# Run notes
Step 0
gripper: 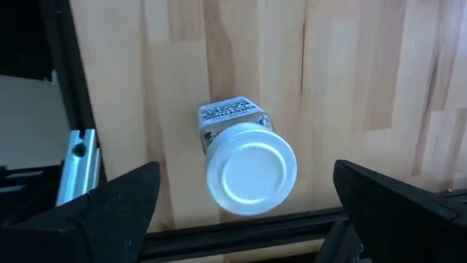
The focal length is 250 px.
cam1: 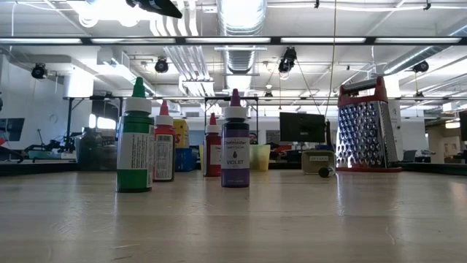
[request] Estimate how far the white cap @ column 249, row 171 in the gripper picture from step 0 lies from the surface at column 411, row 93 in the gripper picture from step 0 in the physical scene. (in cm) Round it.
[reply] 21 cm.
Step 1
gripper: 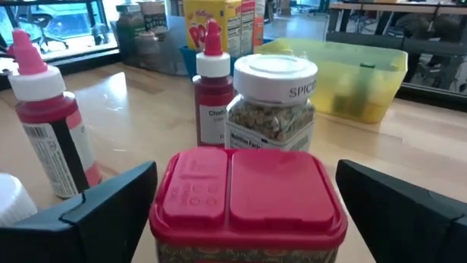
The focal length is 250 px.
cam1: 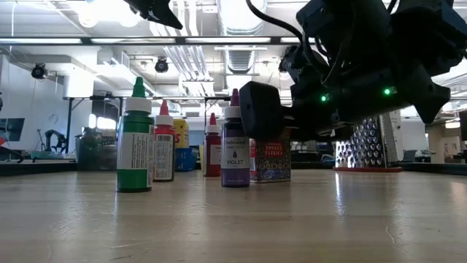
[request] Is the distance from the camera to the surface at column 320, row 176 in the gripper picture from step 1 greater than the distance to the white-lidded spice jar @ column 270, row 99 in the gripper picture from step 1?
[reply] No.
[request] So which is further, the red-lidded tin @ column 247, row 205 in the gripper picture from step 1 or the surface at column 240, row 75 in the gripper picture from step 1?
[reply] The surface at column 240, row 75 in the gripper picture from step 1.
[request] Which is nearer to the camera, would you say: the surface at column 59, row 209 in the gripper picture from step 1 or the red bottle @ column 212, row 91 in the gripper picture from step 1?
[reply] The surface at column 59, row 209 in the gripper picture from step 1.
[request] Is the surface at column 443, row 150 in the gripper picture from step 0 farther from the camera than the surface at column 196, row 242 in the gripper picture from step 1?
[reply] Yes.
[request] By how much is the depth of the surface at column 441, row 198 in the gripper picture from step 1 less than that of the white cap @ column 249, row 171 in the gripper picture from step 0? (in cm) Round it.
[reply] 4 cm.
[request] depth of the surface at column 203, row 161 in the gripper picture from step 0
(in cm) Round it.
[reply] 22 cm.
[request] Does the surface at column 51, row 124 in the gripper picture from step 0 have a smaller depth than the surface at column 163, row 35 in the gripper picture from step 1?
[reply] Yes.
